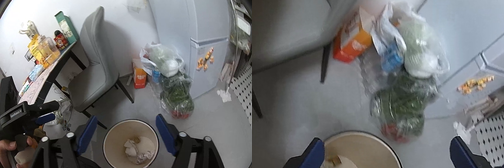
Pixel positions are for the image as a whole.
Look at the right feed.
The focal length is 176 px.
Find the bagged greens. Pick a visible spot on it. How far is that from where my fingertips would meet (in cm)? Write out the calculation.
Where the fingertips would meet: at (386, 137), depth ≈ 13.1 cm
Bagged greens: at (401, 105), depth ≈ 80.3 cm
Forward = object depth - fingertip depth = 80.3 - 13.1 = 67.2 cm
Right of the fingertips ≈ 6.9 cm
Down from the fingertips ≈ 2.9 cm
Distance = √(forward² + right² + down²) = √(67.2² + 6.9² + 2.9²) = 67.6 cm
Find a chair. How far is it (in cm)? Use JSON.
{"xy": [277, 22], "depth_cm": 43.2}
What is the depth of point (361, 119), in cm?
92.2
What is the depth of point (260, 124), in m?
0.652
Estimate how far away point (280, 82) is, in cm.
78.0
